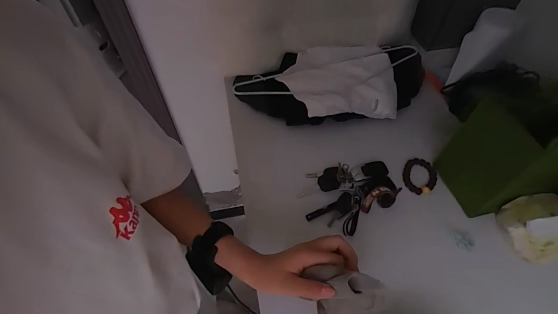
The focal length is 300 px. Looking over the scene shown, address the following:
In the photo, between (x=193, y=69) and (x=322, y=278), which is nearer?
(x=322, y=278)

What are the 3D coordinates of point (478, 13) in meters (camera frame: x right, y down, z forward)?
(0.486, -0.349, 0.736)

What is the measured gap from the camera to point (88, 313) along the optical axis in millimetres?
217

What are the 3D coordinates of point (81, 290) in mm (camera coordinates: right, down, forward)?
(-139, 94, 213)

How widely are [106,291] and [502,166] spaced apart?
1.786 feet

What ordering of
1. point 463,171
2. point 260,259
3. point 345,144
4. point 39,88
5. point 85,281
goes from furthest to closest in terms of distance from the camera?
point 345,144, point 463,171, point 260,259, point 85,281, point 39,88

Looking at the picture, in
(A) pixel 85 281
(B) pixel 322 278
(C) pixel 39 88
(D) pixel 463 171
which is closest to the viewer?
(C) pixel 39 88

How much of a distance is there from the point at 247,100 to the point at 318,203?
0.288 metres

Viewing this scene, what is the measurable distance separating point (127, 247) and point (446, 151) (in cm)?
57.3

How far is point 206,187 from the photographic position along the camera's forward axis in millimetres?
873

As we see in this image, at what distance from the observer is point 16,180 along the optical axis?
17.7 cm

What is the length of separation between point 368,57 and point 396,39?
0.461 ft

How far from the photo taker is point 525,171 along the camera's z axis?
0.459 m

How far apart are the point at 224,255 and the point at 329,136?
38.2cm

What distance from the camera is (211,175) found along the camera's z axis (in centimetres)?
86.9

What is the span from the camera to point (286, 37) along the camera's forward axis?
67.4 cm

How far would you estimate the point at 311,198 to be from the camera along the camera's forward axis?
58.4 cm

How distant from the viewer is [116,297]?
240mm

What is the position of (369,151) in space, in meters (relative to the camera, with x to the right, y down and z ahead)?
(0.194, -0.011, 0.646)

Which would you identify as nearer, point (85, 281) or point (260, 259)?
point (85, 281)

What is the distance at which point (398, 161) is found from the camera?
0.630 metres

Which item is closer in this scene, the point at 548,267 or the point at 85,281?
the point at 85,281
